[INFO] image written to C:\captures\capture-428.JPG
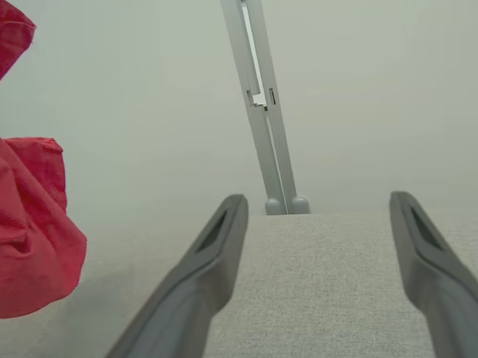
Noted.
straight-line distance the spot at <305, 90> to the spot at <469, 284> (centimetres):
71
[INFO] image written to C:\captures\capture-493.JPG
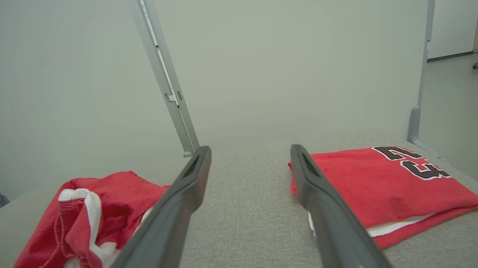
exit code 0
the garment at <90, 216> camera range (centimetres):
21
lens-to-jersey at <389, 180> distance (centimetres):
25
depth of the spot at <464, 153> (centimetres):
84
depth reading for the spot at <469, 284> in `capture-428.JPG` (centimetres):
7
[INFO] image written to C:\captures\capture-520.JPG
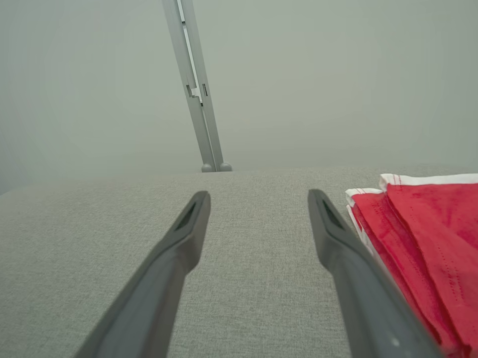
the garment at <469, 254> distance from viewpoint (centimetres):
16
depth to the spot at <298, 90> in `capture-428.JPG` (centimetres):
75
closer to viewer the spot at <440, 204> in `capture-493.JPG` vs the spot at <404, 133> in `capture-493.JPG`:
spot at <440, 204> in `capture-493.JPG`
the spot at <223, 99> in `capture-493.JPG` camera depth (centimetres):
80
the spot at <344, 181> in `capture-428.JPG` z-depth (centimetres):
79
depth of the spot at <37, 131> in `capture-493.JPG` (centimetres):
86
